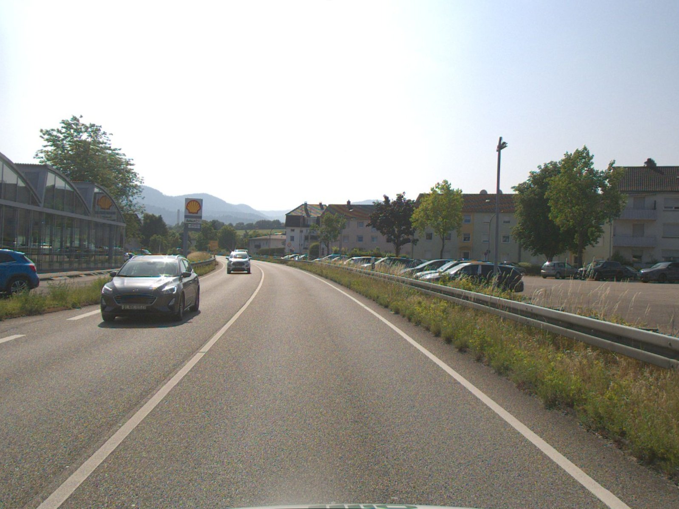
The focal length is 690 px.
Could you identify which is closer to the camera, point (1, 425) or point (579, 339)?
point (1, 425)

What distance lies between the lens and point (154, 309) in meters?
16.1

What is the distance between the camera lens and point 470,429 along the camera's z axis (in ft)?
20.2

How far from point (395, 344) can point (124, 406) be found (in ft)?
19.7

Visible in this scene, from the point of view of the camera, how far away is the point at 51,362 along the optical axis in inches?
392

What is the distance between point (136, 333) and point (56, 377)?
16.1ft

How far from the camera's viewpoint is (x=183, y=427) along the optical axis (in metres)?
6.07

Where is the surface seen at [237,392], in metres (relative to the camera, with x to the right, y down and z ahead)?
(-1.16, 1.49, 7.79)

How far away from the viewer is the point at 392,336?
1325 centimetres

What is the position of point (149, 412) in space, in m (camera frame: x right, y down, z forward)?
(-1.86, 1.49, 6.70)

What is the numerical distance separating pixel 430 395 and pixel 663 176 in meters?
77.7

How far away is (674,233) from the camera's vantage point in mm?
73666

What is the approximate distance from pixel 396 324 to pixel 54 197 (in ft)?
122

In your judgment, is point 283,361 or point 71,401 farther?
point 283,361

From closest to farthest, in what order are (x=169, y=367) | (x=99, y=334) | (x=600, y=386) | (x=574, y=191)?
1. (x=600, y=386)
2. (x=169, y=367)
3. (x=99, y=334)
4. (x=574, y=191)

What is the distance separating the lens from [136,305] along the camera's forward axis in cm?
1604

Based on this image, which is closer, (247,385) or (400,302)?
(247,385)

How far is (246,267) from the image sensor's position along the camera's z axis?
53.0m

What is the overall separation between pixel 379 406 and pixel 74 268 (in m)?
47.7

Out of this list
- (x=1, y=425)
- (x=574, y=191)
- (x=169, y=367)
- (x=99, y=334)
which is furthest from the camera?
(x=574, y=191)

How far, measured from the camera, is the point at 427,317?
14.5 m

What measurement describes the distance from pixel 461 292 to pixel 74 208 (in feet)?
139

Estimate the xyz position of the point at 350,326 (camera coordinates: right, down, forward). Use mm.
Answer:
(236, 1514, 15095)
